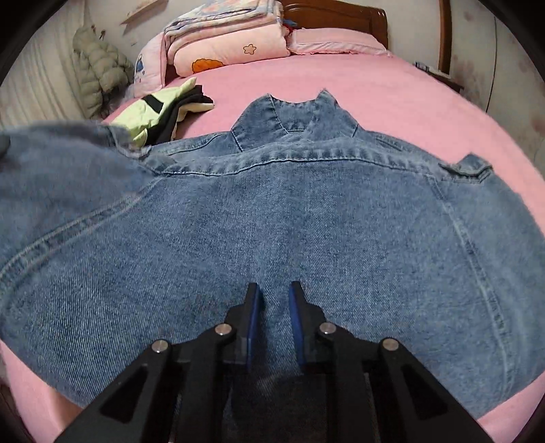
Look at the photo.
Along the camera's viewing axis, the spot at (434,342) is 8 centimetres out.
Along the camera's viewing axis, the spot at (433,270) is 10 centimetres out.
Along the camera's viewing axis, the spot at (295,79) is 42 centimetres out.
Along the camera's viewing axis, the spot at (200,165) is 20 centimetres out.
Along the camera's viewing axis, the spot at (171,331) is 9 centimetres out.
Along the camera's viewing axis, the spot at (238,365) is 6 centimetres out.
